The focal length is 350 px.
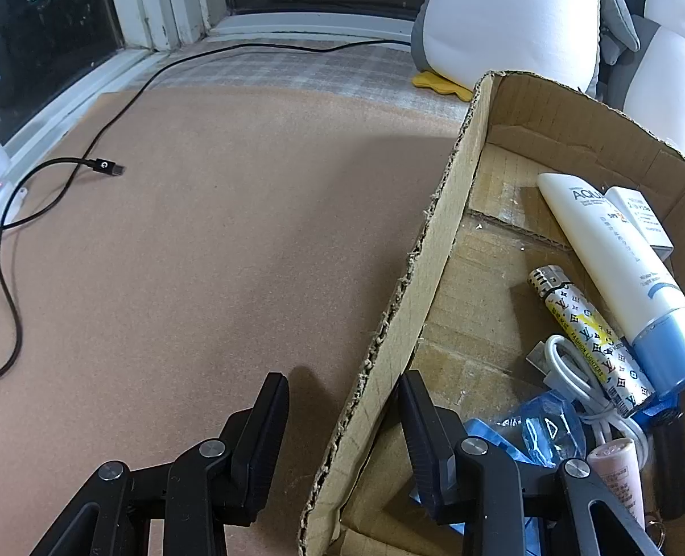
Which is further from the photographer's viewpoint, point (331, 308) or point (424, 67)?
point (424, 67)

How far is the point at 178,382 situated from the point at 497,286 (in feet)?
0.496

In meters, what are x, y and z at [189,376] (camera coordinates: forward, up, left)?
(0.137, -0.042, 0.066)

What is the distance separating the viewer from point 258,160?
213 mm

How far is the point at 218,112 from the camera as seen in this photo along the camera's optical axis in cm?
25.2

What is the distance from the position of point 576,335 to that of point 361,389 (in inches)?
4.18

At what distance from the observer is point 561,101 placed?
0.569ft

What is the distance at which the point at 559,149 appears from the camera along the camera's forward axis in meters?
0.197

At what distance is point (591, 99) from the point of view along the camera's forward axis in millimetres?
161

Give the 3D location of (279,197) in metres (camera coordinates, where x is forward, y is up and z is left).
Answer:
(0.193, 0.046, 0.036)

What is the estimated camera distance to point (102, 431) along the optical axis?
0.120 metres

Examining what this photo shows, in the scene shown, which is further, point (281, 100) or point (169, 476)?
point (281, 100)

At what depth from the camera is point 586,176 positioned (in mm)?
197

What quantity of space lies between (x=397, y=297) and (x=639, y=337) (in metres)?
0.112

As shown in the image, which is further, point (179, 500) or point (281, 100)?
point (281, 100)

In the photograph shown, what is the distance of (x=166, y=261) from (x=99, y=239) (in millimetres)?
61

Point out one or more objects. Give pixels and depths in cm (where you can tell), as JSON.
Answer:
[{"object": "black cable", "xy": [67, 170]}, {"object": "cardboard box", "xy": [442, 255]}, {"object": "brown mat", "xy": [181, 255], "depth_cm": 17.2}]

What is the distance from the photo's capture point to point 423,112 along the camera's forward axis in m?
0.248
